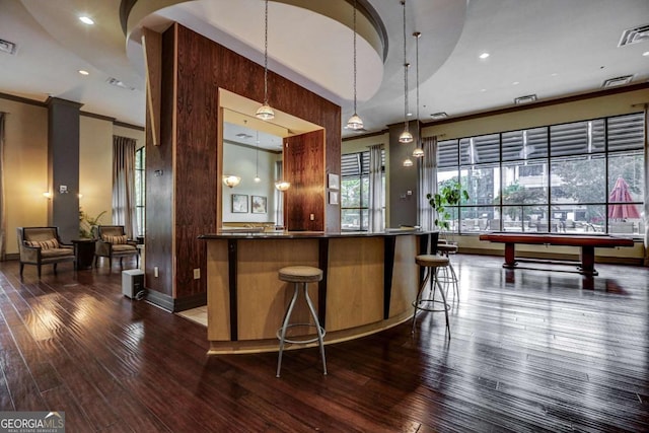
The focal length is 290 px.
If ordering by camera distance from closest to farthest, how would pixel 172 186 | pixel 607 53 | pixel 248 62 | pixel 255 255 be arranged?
pixel 255 255
pixel 172 186
pixel 248 62
pixel 607 53

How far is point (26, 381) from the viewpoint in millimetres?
2055

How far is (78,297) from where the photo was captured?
423 cm

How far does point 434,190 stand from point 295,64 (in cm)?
655

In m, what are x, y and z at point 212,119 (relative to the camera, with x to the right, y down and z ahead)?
(-1.58, -1.37, 4.14)

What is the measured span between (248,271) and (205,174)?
207 cm

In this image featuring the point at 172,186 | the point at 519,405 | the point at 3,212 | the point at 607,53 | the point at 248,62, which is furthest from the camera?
the point at 3,212

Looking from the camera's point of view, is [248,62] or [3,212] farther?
[3,212]

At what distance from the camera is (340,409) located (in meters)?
1.81

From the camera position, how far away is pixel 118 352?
2547 millimetres

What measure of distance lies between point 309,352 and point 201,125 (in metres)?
3.24

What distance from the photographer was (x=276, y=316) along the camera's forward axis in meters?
2.63

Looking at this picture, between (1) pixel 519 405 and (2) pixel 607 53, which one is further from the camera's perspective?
(2) pixel 607 53

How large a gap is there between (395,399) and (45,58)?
816cm

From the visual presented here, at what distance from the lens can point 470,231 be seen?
30.8 feet

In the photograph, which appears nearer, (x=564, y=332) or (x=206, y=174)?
(x=564, y=332)

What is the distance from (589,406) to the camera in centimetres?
185

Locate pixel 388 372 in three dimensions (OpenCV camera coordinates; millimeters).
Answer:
(492, 1192, 2242)

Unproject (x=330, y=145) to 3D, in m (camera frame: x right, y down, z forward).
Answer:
(0.12, -1.58, 6.52)

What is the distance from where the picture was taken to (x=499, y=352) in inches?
101

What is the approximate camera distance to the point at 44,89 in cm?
706

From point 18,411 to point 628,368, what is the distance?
422 cm

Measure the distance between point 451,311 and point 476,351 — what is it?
1130 millimetres
